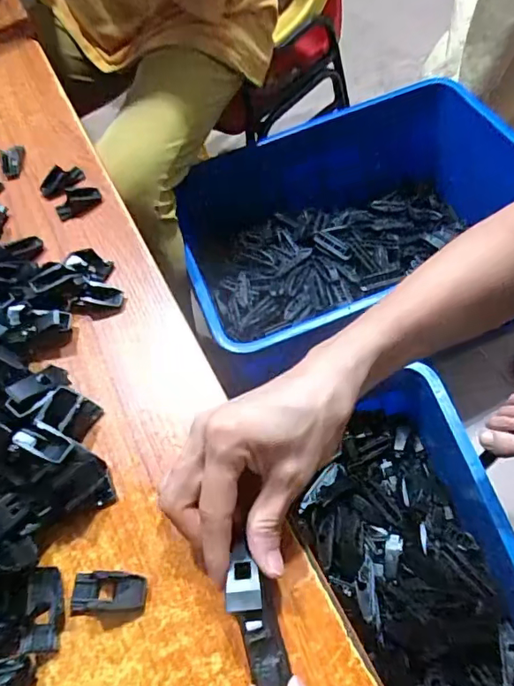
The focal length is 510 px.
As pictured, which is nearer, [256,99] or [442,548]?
[442,548]

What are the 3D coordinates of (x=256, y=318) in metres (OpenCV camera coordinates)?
(-0.001, -0.037, 0.773)

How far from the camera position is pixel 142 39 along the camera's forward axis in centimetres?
73.9

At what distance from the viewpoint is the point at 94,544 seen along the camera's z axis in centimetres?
29.5

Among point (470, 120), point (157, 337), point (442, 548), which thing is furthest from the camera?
point (470, 120)

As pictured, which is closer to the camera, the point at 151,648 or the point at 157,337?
the point at 151,648

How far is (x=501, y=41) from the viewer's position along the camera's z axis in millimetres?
898

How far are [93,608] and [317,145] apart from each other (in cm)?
88.6

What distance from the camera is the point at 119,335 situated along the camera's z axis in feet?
1.212

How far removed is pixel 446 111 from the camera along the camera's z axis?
102.7 cm

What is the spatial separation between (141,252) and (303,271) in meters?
0.423

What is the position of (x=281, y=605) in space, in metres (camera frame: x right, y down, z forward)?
(0.013, 0.136, 0.262)

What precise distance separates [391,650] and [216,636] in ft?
1.204

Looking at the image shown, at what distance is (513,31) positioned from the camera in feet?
2.923

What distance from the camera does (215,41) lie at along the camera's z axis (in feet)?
2.371

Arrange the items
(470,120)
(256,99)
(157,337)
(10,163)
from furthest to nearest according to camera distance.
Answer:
(470,120) → (256,99) → (10,163) → (157,337)

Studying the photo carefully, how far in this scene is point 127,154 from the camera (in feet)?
2.167

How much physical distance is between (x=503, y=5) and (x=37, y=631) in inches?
43.22

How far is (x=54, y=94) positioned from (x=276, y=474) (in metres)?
0.485

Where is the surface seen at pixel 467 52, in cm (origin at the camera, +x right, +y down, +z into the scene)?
(39.5, -54.5, 95.2)

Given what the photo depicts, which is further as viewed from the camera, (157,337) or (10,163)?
(10,163)

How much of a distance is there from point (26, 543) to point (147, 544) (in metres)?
0.066

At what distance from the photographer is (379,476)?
67.1 cm
